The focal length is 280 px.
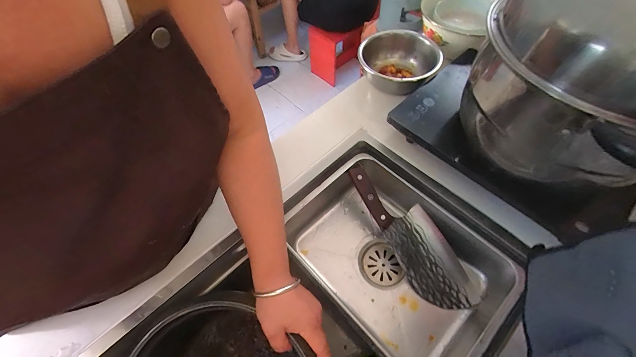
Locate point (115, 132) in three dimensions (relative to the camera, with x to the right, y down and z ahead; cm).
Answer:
(-16.0, -3.6, 21.9)

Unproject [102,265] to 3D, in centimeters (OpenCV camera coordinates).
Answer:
(-19.8, 8.0, 25.4)

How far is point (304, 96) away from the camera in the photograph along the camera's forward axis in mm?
1769

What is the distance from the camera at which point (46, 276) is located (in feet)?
0.698

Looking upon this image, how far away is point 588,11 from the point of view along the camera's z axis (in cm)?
25.7

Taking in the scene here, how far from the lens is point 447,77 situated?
557 millimetres

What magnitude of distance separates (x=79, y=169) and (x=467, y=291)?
0.542 metres

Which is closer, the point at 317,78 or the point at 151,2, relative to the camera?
the point at 151,2

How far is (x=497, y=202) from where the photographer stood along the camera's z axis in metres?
0.453

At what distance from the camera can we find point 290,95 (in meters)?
1.786

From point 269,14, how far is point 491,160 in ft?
5.820

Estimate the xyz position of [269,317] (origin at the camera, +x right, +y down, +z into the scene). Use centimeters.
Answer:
(-6.2, 17.7, 35.2)

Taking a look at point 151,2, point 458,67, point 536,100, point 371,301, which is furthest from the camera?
point 458,67

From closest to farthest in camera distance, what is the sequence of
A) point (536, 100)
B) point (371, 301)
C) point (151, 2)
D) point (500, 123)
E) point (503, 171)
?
point (151, 2) → point (536, 100) → point (500, 123) → point (503, 171) → point (371, 301)

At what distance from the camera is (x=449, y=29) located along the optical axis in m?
0.612

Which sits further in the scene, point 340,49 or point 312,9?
point 340,49

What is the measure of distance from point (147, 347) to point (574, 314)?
483 mm

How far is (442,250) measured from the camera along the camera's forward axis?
48.3 cm

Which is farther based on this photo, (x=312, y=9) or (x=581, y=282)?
(x=312, y=9)

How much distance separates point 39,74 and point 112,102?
0.042 m

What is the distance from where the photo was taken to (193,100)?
0.254 m

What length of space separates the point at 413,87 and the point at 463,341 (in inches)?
18.08

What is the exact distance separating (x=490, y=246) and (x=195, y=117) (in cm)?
46.1
